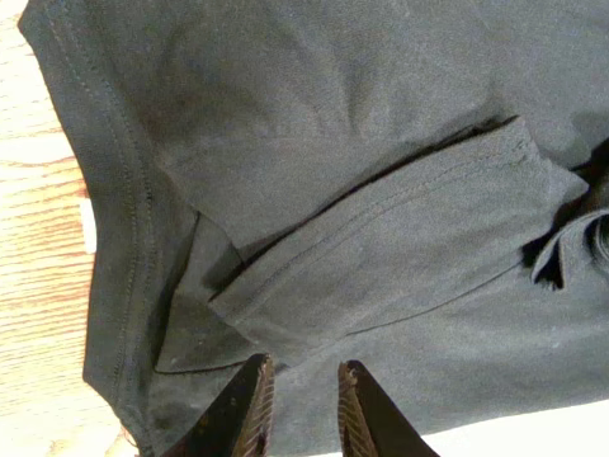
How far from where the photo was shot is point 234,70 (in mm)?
175

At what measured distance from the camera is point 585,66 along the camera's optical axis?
0.190m

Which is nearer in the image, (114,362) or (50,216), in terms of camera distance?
(50,216)

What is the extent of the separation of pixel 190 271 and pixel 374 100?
116 mm

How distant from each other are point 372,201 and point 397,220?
0.016 metres

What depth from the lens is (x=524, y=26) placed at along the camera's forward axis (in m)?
0.181

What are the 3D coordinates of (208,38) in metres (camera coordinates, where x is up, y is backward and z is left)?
(0.078, -0.170, 0.040)

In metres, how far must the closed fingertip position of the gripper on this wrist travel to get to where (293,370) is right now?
0.134

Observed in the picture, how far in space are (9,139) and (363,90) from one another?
15.4cm

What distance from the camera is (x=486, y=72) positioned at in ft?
0.612

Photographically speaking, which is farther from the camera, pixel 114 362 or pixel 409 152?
pixel 114 362

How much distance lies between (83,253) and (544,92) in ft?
0.761

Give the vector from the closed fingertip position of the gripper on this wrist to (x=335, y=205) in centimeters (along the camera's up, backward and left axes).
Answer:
(4.5, -9.6, -1.4)

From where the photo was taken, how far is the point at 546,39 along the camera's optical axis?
184 millimetres

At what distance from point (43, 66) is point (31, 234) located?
0.075 meters

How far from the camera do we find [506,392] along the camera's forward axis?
25.4cm

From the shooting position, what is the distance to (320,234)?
191mm

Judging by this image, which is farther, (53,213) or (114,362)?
(114,362)

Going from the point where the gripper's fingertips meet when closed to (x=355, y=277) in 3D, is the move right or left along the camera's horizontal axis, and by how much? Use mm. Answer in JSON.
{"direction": "right", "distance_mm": 24}

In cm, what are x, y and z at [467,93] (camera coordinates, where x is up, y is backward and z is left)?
(6.2, -18.9, -7.5)

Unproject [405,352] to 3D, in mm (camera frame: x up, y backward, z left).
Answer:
(-71, -235, -58)

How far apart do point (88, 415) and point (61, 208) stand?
0.120 m

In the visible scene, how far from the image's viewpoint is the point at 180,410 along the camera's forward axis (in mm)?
219

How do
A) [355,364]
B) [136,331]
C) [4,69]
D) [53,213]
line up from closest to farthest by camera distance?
[355,364] < [4,69] < [53,213] < [136,331]

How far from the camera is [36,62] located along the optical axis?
0.167m

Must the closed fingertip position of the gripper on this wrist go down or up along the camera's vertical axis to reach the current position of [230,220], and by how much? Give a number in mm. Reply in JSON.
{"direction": "up", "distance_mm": 38}

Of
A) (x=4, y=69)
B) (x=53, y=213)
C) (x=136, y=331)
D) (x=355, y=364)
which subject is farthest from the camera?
(x=136, y=331)
